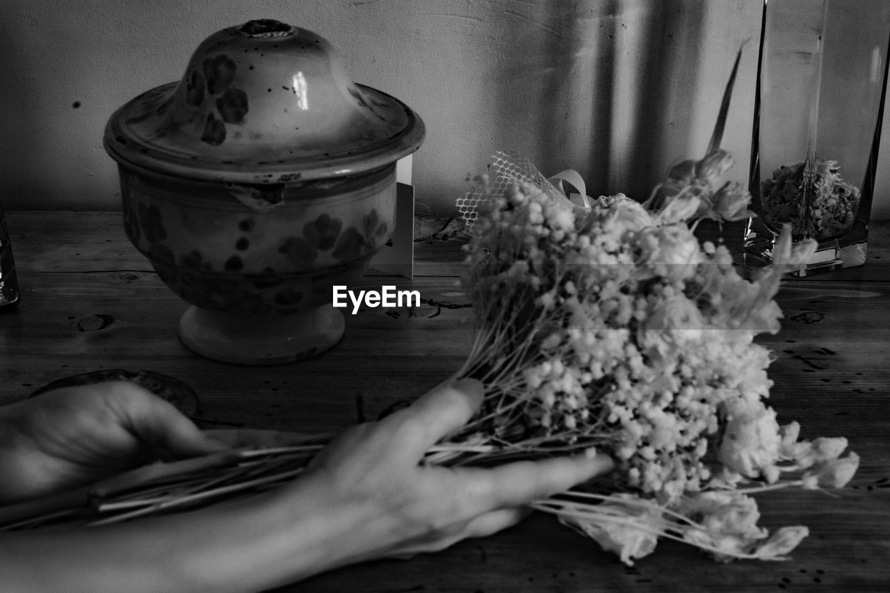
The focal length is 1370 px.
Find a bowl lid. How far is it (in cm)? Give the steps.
Pixel: (264, 112)
Endpoints: (112, 115), (414, 112)
Apparent size = √((414 - 112)² + (115 - 112)²) = 302 px
Physical size ≈ 20.2 cm
Depth = focal length × physical size / apparent size = 1370 × 20.2 / 302 = 91.6 cm
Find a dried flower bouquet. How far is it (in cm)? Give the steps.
Pixel: (638, 363)
Endpoints: (499, 157), (770, 559)
Apparent size = √((770 - 499)² + (559 - 157)²) = 485 px
Physical size ≈ 29.1 cm
Depth = focal length × physical size / apparent size = 1370 × 29.1 / 485 = 82.2 cm
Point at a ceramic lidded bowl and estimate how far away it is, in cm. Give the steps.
Pixel: (261, 188)
Endpoints: (245, 361), (275, 22)
Apparent size = √((275 - 245)² + (361 - 22)²) = 340 px
Physical size ≈ 23.0 cm
Depth = focal length × physical size / apparent size = 1370 × 23.0 / 340 = 92.7 cm
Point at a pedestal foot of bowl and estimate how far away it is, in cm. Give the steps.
Pixel: (261, 336)
Endpoints: (181, 336), (343, 332)
Apparent size = √((343 - 181)² + (336 - 332)²) = 162 px
Physical size ≈ 11.9 cm
Depth = focal length × physical size / apparent size = 1370 × 11.9 / 162 = 100.6 cm
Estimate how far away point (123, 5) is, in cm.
120.0
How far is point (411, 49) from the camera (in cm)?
122.9
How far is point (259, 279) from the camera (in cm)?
93.6
